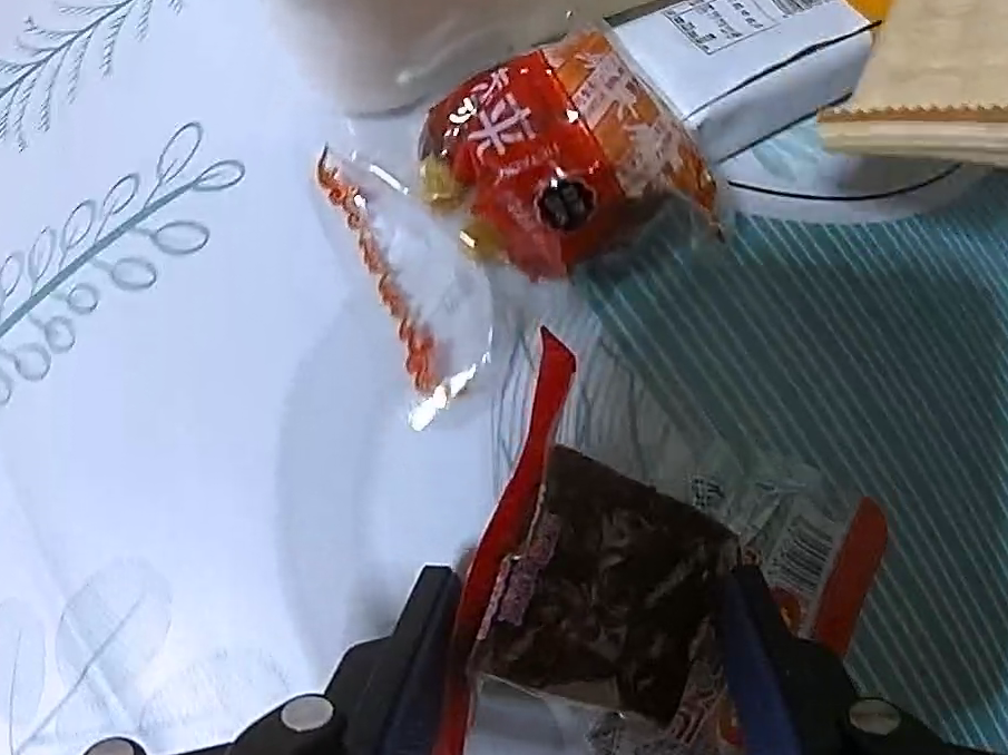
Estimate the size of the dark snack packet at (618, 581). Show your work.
Real size ≈ 3.8 cm
Edge pixels: (570, 697), (657, 491)
Size in the image = √((657 - 570)² + (697 - 491)²) = 224 px
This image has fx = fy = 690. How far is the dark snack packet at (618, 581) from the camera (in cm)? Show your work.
Distance from the camera = focal length · real size / size in the image = 690 · 3.8 / 224 = 11.7 cm
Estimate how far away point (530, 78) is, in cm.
12.1
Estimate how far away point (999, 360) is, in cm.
16.1
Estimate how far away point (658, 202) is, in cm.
12.9
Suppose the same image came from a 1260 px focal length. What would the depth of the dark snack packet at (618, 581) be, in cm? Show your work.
Distance from the camera = focal length · real size / size in the image = 1260 · 3.8 / 224 = 21.4 cm
